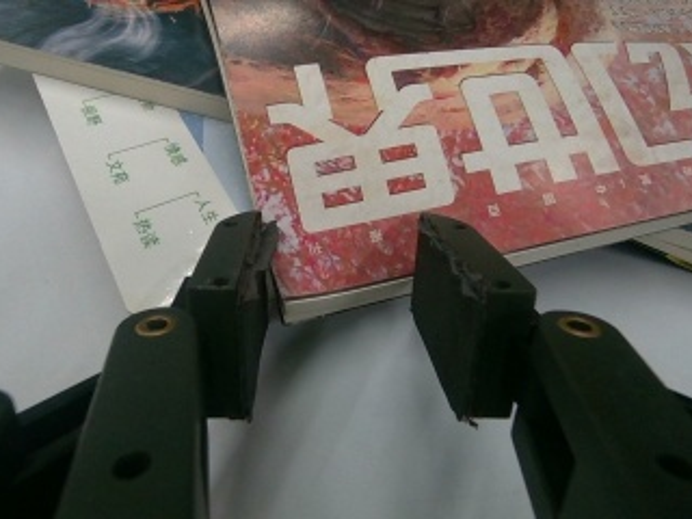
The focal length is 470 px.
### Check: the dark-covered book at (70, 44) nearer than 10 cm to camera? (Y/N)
N

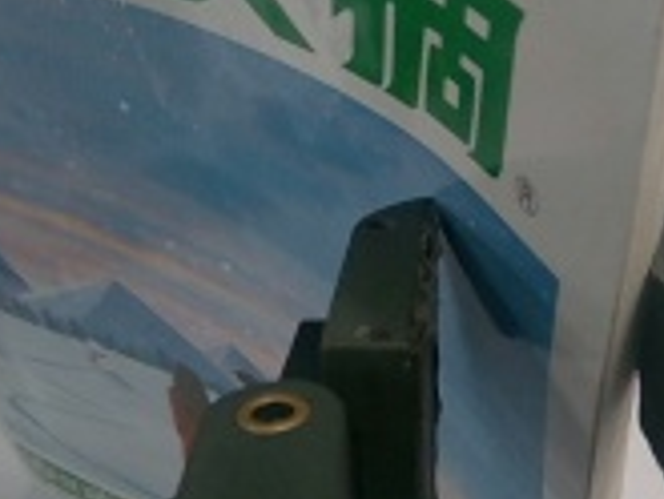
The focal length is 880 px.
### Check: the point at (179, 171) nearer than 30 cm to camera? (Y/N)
Y

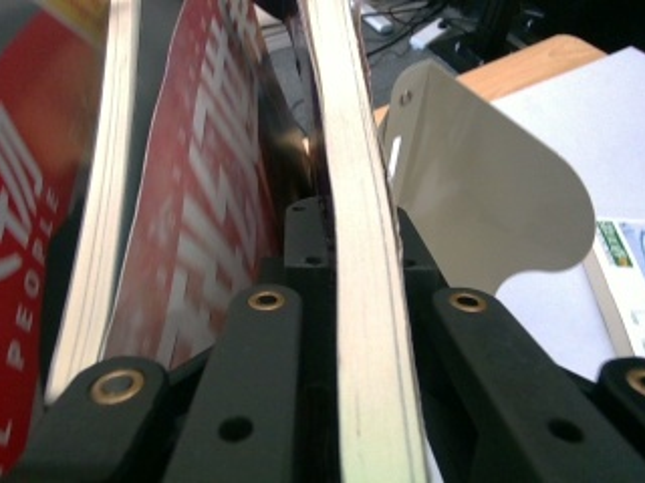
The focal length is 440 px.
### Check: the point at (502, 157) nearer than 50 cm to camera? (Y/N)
Y

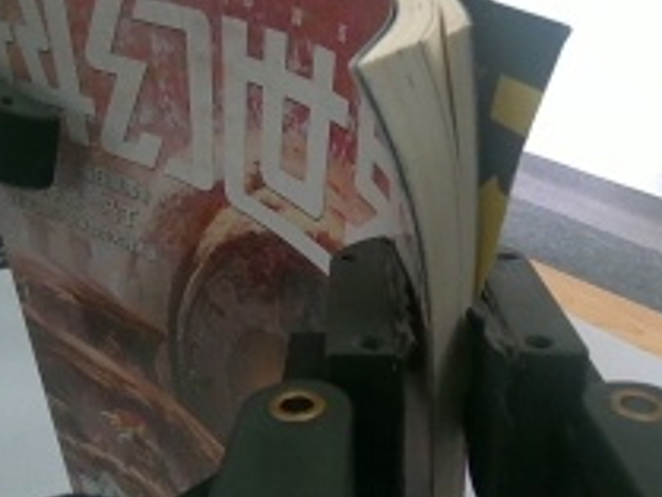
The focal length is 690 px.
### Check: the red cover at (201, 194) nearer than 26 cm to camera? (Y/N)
Y

